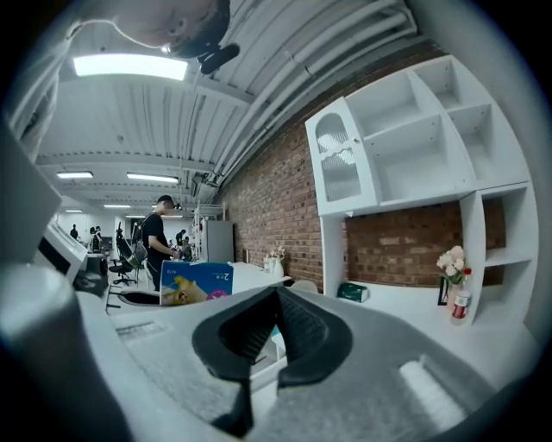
How far away does point column 262, row 179 sit from the point where this was shot?
A) 1.8 ft B) 2.7 ft C) 5.8 ft D) 4.0 ft
=> C
Is point column 320, row 274 at a shallower depth than point column 320, row 179?
A) Yes B) No
=> B
Report the depth value at point column 178, row 224.
A) 14.2 ft B) 9.4 ft C) 21.5 ft
=> A
how far point column 226, row 215 from point column 291, row 229
A) 3.4 ft B) 7.3 ft
=> B
